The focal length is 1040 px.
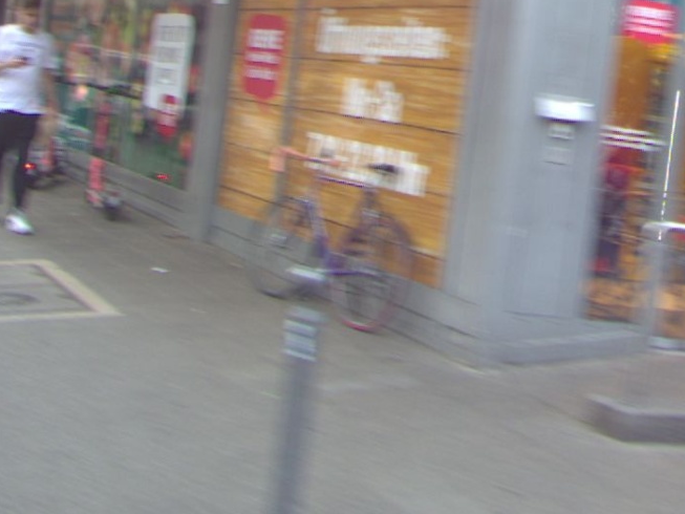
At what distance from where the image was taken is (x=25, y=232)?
9170 millimetres

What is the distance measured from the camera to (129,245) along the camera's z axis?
8926 mm

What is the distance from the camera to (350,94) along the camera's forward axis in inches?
289

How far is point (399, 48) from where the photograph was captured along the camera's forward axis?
679 cm

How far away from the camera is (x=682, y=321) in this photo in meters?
6.81

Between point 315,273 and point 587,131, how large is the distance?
2571mm

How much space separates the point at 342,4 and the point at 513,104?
231cm

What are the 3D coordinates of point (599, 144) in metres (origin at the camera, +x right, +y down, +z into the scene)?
(1.44, -0.60, 5.69)

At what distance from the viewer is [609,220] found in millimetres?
6572

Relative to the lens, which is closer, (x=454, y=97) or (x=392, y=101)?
(x=454, y=97)

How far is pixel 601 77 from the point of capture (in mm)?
5631

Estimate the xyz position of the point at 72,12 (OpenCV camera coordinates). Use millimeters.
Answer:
(-3398, -3061, 14122)

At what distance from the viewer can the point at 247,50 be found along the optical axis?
8994 millimetres

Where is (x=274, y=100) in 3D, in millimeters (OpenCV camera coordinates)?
(-529, -1201, 8464)

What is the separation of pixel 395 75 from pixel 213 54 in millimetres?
2985

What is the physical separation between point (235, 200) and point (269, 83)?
1.03 m

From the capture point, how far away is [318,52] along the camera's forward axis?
25.6 ft

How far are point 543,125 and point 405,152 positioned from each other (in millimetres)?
1228

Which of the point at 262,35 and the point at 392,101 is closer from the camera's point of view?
the point at 392,101

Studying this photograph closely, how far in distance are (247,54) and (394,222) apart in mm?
3098

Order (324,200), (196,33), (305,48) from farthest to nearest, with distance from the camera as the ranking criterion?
(196,33) > (305,48) > (324,200)

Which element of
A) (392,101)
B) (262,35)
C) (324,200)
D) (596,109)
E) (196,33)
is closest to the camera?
(596,109)
